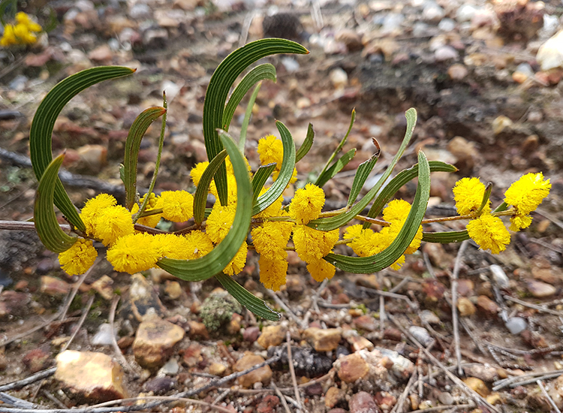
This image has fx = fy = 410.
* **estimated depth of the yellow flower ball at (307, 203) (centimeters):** 8.9
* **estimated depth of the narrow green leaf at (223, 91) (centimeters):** 9.5
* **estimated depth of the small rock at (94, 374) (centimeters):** 11.3
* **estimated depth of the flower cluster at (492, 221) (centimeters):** 9.3
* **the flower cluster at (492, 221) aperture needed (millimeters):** 16
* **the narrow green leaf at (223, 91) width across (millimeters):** 5
